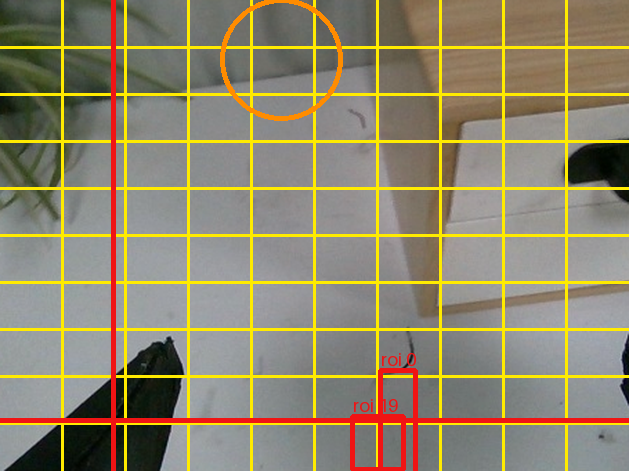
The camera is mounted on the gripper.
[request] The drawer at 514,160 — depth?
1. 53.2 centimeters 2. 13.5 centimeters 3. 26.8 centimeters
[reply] 3
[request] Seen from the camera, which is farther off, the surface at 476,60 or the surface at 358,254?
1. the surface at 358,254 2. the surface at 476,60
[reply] 1
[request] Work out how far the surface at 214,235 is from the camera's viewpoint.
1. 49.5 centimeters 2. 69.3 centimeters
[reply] 1
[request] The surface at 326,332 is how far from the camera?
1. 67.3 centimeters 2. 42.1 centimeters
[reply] 2
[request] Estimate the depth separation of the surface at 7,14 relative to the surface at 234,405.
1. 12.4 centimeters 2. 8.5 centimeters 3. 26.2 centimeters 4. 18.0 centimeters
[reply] 2
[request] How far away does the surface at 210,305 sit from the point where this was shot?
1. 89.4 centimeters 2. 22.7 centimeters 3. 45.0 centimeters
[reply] 3
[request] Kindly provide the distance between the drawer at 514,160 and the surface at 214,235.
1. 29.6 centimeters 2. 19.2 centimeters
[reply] 1
